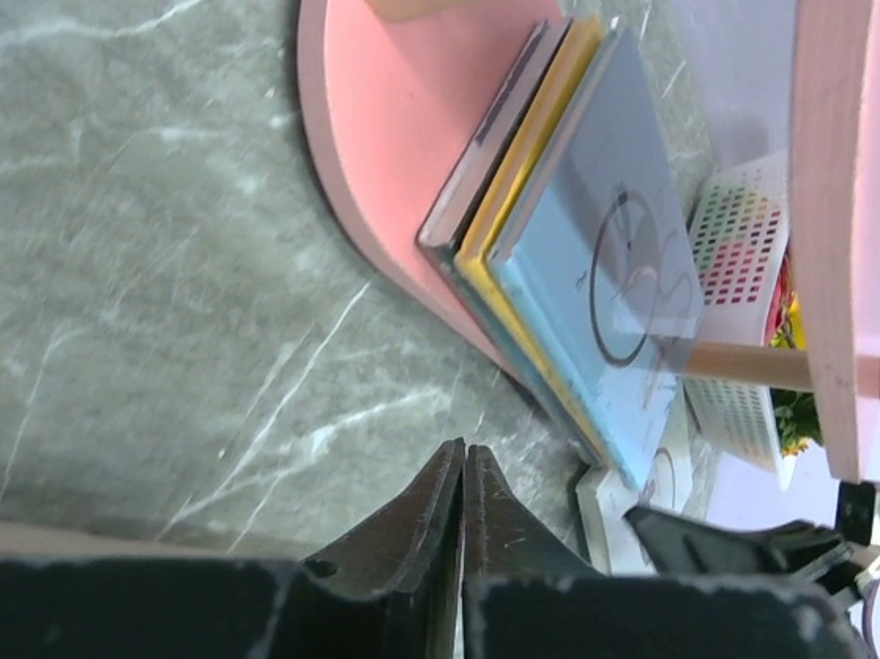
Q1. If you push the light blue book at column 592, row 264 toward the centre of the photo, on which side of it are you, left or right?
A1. Right.

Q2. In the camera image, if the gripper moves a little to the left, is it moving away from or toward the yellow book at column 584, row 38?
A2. Away from.

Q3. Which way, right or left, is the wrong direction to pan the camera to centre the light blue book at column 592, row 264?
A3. Left.

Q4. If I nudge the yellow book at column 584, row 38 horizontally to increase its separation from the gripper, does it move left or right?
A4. Right.

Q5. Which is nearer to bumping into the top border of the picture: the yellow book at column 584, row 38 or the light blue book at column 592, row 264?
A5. The yellow book.

